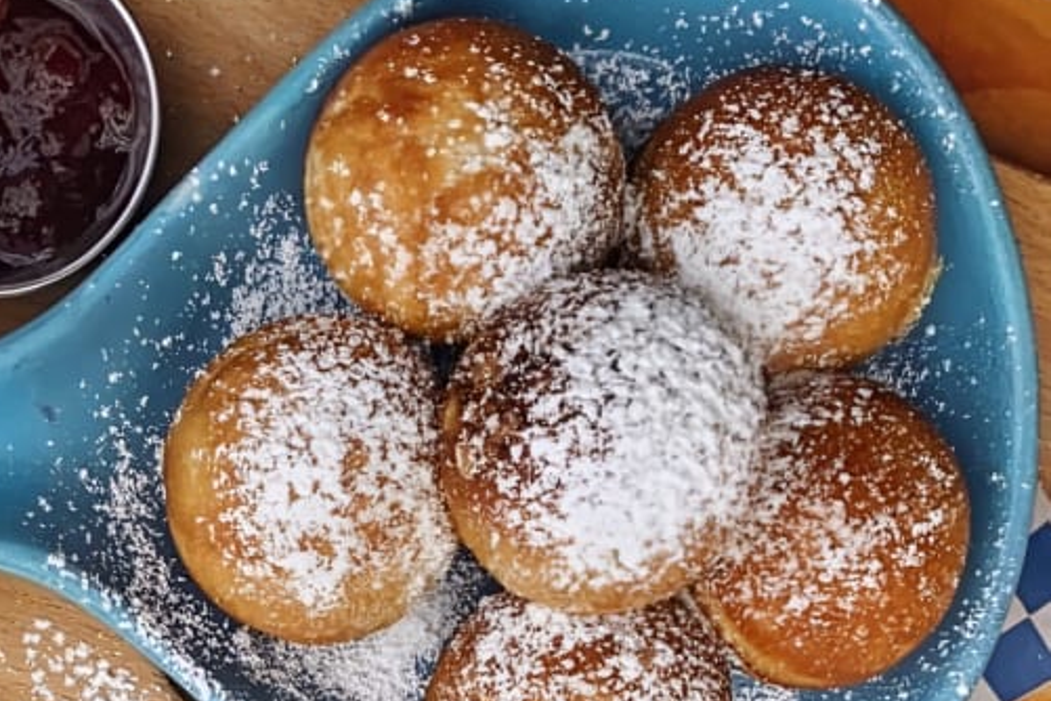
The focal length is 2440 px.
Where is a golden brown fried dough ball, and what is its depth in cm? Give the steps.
Location: (311, 479)
Endpoints: (307, 639), (311, 320)
Apparent span = sqrt((311 - 307)^2 + (639 - 320)^2) = 319 px
Real span ≈ 5.1 cm
Depth = focal length * real span / apparent span = 2440 * 5.1 / 319 = 39.0 cm
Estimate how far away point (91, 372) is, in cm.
41.2
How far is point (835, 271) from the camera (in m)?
0.38
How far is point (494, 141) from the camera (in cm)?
38.1
